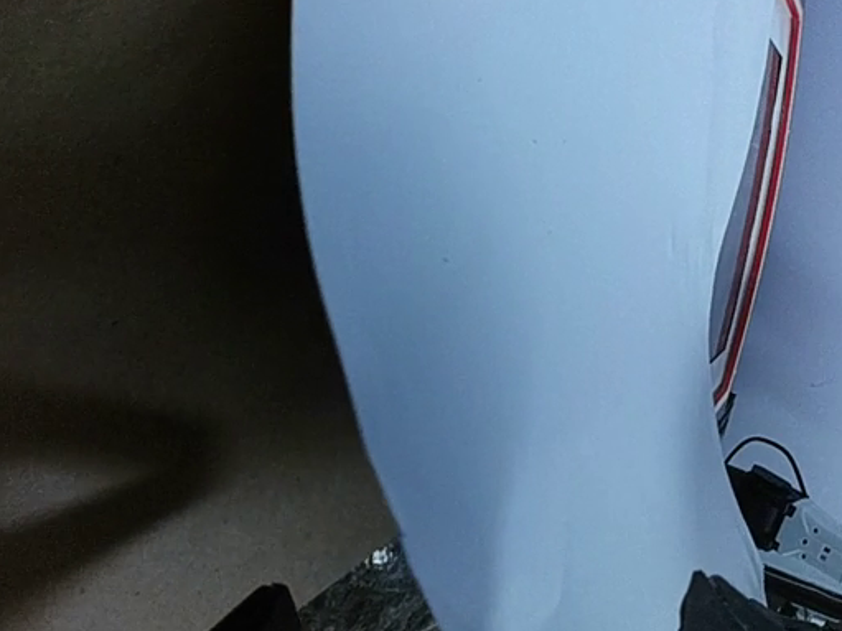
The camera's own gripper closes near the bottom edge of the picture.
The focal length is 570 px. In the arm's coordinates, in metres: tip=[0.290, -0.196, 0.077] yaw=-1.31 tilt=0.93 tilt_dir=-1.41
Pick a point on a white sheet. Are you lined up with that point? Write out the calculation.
White sheet: at (528, 93)
Where the gripper would land if lowered straight down: (283, 474)
Error right in the picture ≈ 0.095 m
Error up in the picture ≈ 0.074 m
Picture right, in the arm's axes = (cos(yaw), sin(yaw)) = (cos(-1.31), sin(-1.31)) = (0.258, -0.966)
Picture up, in the arm's axes = (-sin(yaw), cos(yaw)) = (0.966, 0.258)
Move = error right × picture right + error up × picture up = 0.095 × (0.258, -0.966) + 0.074 × (0.966, 0.258) = (0.096, -0.073) m
Goal = tip + move = (0.290, -0.196) + (0.096, -0.073) = (0.386, -0.269) m
Length of the move = √(0.096² + (-0.073)²) = 0.121 m
Lined up (within 0.02 m)? 0.121 ≥ 0.02, so no
